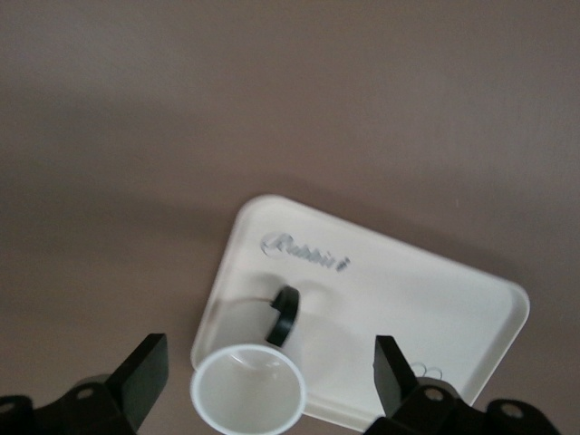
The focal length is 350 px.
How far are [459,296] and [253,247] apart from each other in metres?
0.215

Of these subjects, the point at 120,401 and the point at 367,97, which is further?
the point at 367,97

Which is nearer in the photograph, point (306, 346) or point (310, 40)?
point (310, 40)

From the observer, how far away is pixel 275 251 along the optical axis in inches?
13.60

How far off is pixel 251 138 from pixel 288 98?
0.048m

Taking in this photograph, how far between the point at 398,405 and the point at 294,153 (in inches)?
9.54

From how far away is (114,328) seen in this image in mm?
374

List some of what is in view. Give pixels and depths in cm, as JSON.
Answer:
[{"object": "cup", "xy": [247, 394], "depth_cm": 33.6}]

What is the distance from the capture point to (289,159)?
0.323m

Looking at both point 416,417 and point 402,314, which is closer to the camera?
point 416,417

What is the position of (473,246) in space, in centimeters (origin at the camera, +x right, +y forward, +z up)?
(17.7, 34.3, -2.4)

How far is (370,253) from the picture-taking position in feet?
1.131

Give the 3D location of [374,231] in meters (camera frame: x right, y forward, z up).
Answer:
(0.079, 0.340, -0.010)

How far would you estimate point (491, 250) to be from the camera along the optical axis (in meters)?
0.343

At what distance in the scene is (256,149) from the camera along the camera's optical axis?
0.321m

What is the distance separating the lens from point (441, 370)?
380 mm

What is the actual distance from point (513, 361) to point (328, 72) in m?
0.357

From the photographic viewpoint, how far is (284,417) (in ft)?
0.997
